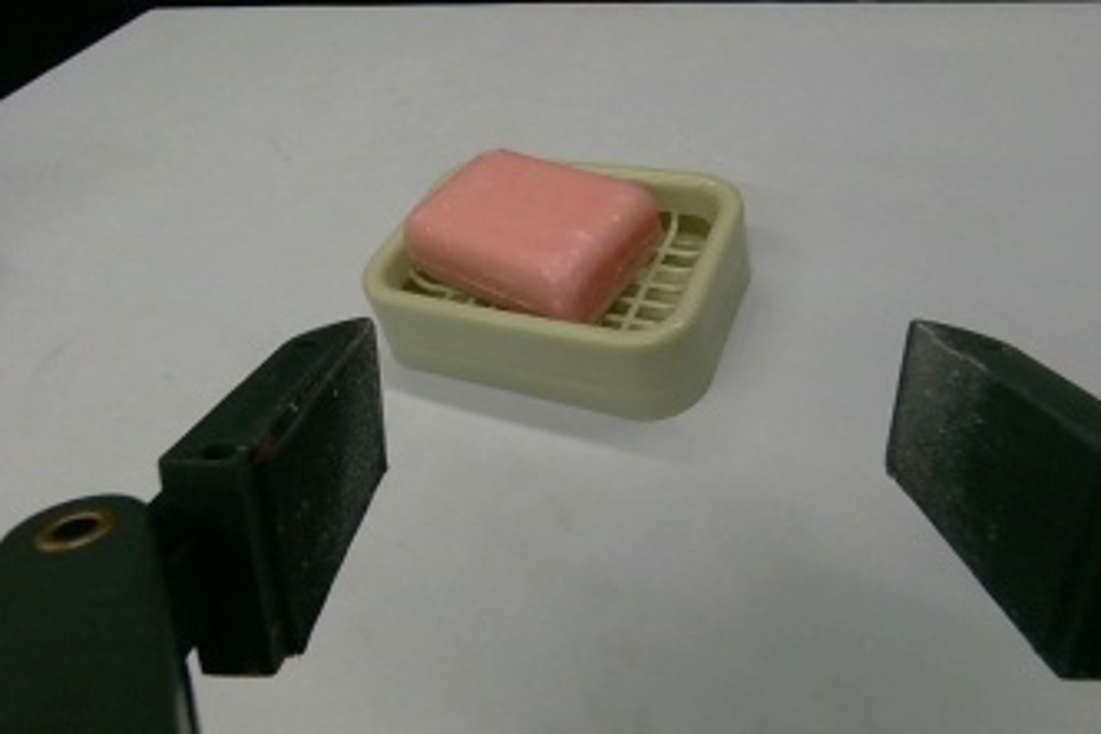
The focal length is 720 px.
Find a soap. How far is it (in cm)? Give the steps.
Location: (537, 229)
Opposite edges: (417, 206), (644, 264)
Size in pixels = sqrt((644 - 417)**2 + (264 - 206)**2) = 234 px
Real size ~ 8.1 cm
Depth = focal length * real size / size in pixels = 720 * 8.1 / 234 = 24.9 cm
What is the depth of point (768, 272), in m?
0.258
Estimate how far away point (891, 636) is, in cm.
16.9
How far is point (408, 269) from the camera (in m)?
0.262
